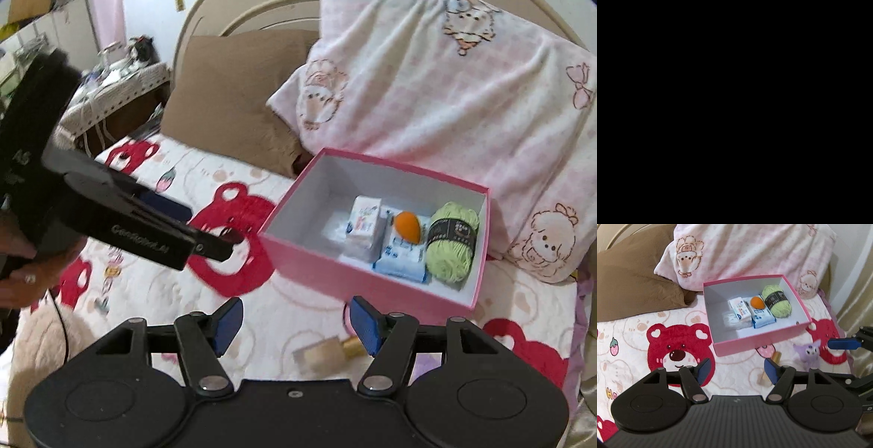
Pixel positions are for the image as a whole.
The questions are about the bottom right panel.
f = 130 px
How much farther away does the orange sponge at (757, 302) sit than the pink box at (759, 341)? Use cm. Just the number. 7.4
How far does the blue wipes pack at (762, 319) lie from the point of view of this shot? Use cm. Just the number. 42.4
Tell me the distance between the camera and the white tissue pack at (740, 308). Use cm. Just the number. 39.8
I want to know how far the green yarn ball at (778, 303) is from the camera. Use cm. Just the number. 40.2
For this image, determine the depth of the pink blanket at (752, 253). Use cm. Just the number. 36.0
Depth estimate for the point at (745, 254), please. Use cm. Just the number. 36.2
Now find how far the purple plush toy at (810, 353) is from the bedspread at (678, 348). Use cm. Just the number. 42.8
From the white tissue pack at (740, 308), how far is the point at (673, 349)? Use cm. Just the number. 24.9
